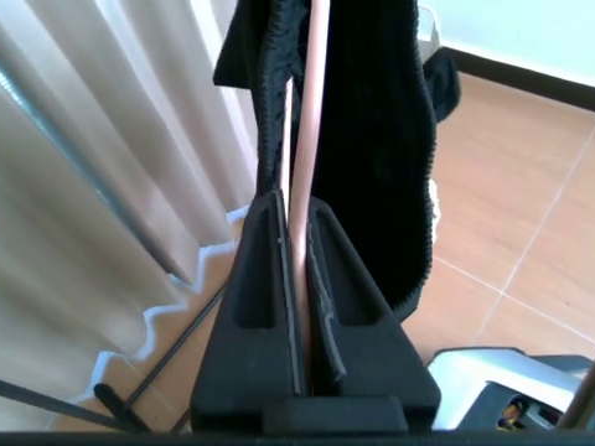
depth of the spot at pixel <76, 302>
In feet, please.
3.2 feet
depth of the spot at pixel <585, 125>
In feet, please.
5.0 feet
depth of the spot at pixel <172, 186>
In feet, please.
3.6 feet
